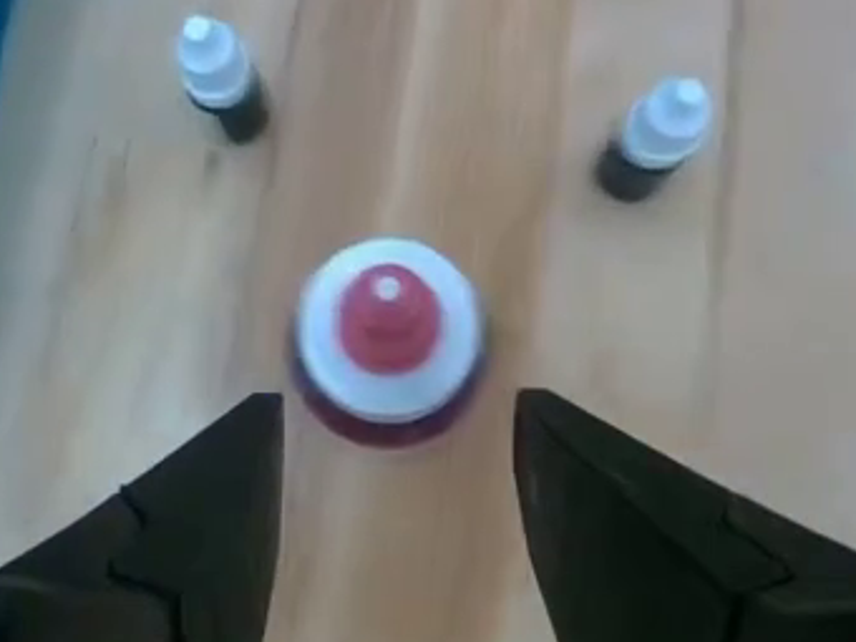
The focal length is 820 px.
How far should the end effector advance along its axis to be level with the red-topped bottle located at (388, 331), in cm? about 1.3 centimetres
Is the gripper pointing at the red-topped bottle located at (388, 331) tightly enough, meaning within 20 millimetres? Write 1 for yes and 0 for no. 1
